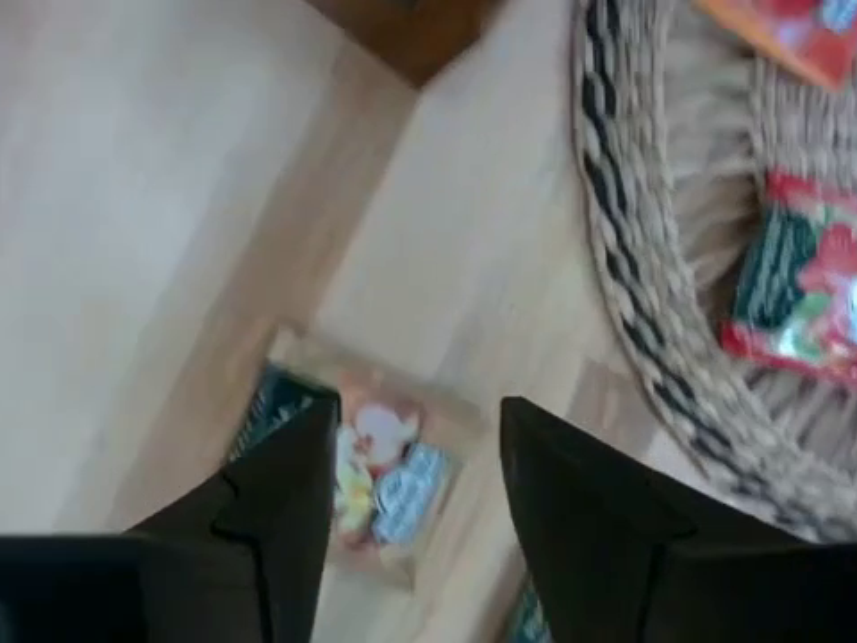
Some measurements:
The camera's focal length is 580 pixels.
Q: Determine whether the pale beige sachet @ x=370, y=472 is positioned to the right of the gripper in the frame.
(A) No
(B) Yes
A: A
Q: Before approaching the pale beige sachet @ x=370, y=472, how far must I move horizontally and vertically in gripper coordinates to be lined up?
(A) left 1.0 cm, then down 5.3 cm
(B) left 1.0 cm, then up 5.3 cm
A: A
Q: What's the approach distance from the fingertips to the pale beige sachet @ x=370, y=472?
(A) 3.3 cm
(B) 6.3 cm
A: B
